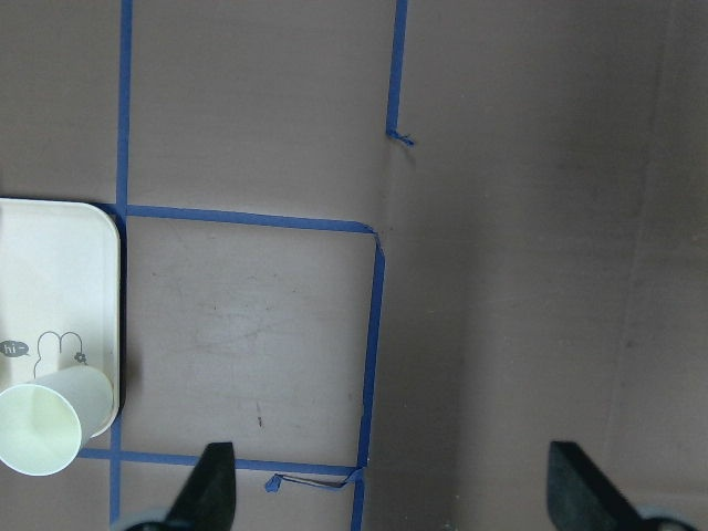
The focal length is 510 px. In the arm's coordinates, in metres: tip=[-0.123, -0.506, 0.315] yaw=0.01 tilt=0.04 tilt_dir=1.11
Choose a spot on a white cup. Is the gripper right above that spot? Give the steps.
White cup: at (52, 414)
Going straight down, the gripper lands at: (366, 302)
Error right in the image ≈ -0.295 m
Error up in the image ≈ -0.098 m
Image right, in the arm's axes = (cos(yaw), sin(yaw)) = (cos(0.01), sin(0.01)) = (1.000, 0.010)
Image up, in the arm's axes = (-sin(yaw), cos(yaw)) = (-0.010, 1.000)
Move = error right * image right + error up * image up = -0.295 * (1.000, 0.010) + (-0.098) * (-0.010, 1.000) = (-0.294, -0.101) m
Goal = tip + move = (-0.123, -0.506) + (-0.294, -0.101) = (-0.417, -0.607) m
Distance to move = sqrt((-0.294)^2 + (-0.101)^2) = 0.311 m
Lined up (within 0.02 m)? 0.311 >= 0.02, so no
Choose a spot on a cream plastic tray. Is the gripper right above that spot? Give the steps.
Cream plastic tray: at (60, 248)
Going straight down, the gripper lands at: (366, 302)
Error right in the image ≈ -0.282 m
Error up in the image ≈ 0.057 m
Image right, in the arm's axes = (cos(yaw), sin(yaw)) = (cos(0.01), sin(0.01)) = (1.000, 0.010)
Image up, in the arm's axes = (-sin(yaw), cos(yaw)) = (-0.010, 1.000)
Move = error right * image right + error up * image up = -0.282 * (1.000, 0.010) + 0.057 * (-0.010, 1.000) = (-0.283, 0.054) m
Goal = tip + move = (-0.123, -0.506) + (-0.283, 0.054) = (-0.406, -0.452) m
Distance to move = sqrt((-0.283)^2 + 0.054^2) = 0.288 m
Lined up (within 0.02 m)? 0.288 >= 0.02, so no
